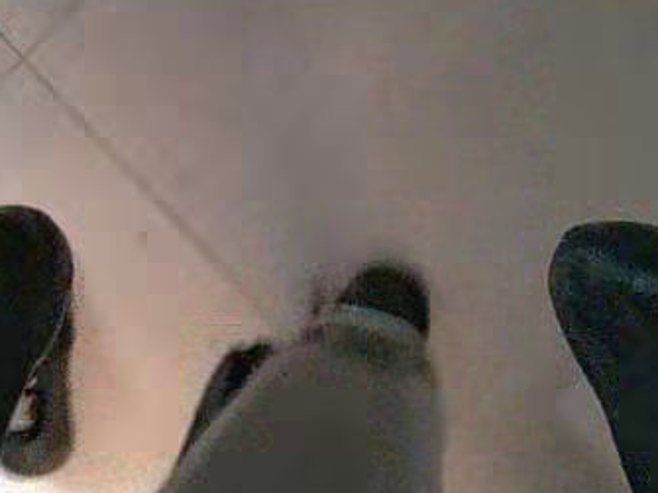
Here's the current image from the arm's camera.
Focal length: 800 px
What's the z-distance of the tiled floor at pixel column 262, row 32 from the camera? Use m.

0.615 m

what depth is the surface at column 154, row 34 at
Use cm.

61.9 cm

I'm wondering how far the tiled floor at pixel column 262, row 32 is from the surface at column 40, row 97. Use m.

0.193 m

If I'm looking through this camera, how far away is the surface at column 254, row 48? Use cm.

61.5 cm

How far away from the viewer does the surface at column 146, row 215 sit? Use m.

0.627 m

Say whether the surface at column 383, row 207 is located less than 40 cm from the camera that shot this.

No

